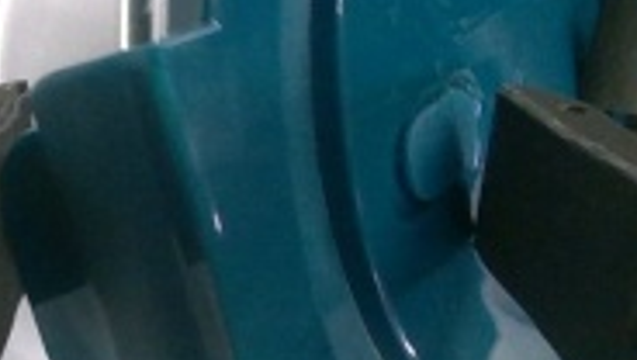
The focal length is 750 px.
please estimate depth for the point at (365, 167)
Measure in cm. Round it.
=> 9
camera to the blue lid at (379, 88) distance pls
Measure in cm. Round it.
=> 9
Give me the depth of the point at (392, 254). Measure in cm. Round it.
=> 10
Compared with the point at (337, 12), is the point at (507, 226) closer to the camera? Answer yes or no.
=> no
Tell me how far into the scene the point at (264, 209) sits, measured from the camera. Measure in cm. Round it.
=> 8
